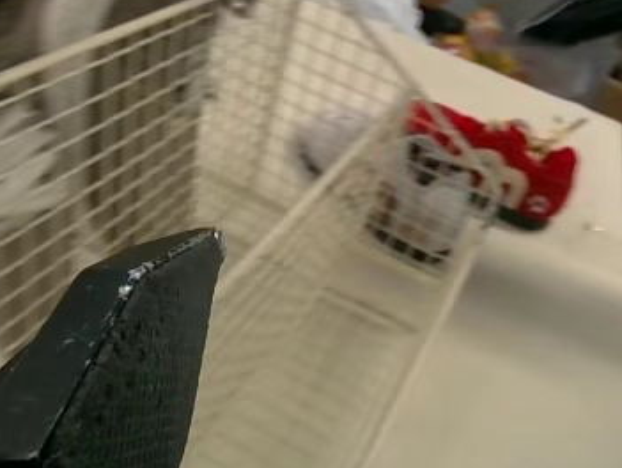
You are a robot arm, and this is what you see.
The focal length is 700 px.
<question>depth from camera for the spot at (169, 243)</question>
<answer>roughly 9.0 cm</answer>
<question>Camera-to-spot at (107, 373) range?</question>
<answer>roughly 6.8 cm</answer>
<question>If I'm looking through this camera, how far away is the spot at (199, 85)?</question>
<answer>roughly 32.3 cm</answer>
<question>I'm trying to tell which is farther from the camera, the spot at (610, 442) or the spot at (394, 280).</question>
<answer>the spot at (394, 280)</answer>
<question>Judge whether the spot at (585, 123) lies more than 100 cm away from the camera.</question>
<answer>no</answer>
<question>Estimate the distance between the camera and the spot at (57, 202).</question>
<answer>roughly 28.1 cm</answer>
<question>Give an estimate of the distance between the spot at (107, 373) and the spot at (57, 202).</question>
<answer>roughly 22.8 cm</answer>
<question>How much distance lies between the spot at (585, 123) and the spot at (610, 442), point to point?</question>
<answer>roughly 43.9 cm</answer>
